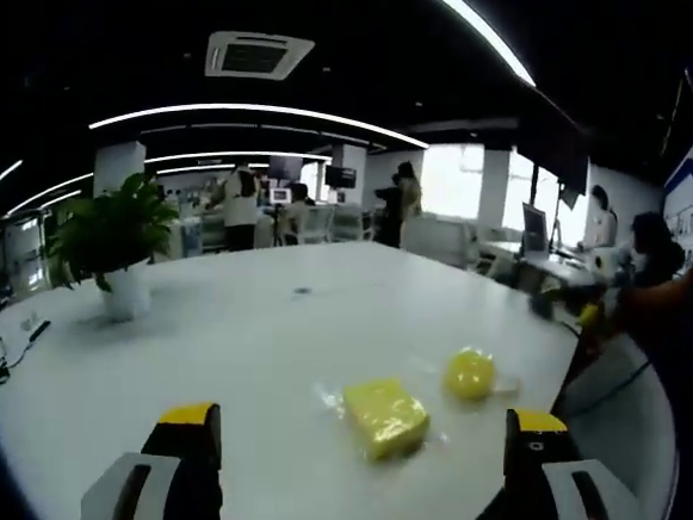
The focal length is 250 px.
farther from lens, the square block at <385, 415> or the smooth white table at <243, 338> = the smooth white table
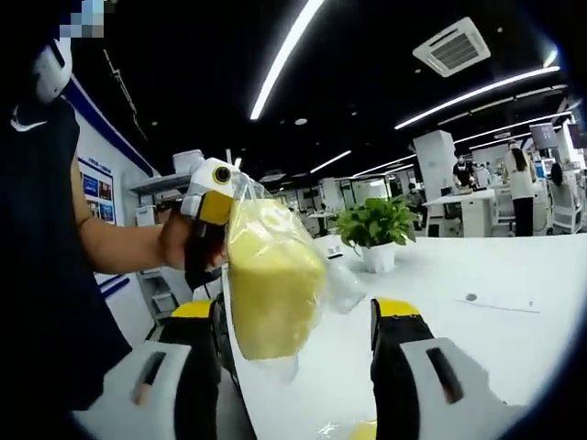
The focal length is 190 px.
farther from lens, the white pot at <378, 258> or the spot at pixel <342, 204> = the spot at pixel <342, 204>
